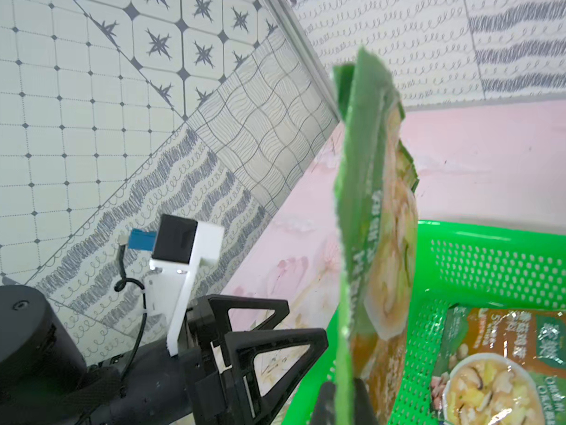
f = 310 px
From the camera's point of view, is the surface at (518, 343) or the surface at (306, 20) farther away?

the surface at (306, 20)

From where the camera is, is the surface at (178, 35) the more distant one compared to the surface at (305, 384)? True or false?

true

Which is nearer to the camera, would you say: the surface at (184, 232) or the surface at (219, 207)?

the surface at (184, 232)

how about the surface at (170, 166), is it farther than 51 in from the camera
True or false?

false

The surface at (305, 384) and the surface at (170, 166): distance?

around 18.8 in

